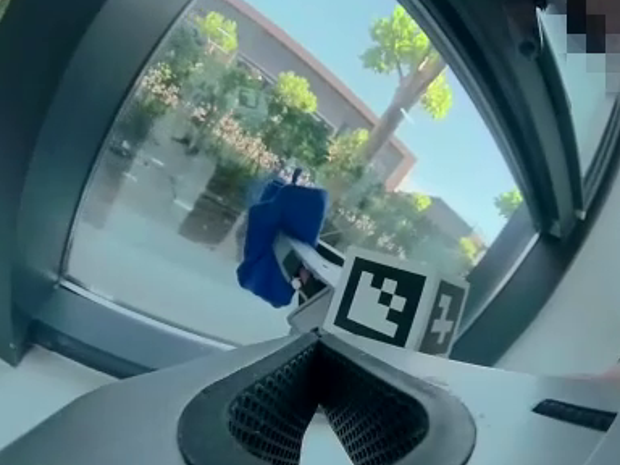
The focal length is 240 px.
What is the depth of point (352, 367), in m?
0.081
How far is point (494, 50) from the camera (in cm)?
23.3
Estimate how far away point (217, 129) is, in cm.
28.3
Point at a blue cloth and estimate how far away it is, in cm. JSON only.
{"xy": [267, 238], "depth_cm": 26.1}
